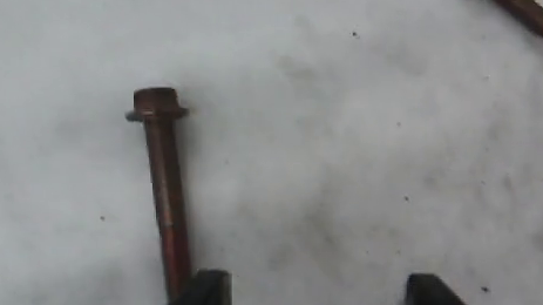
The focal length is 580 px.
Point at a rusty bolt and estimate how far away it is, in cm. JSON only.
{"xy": [162, 184], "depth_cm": 18.9}
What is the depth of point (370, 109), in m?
0.22
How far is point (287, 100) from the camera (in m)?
0.21
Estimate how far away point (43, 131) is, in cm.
19.3
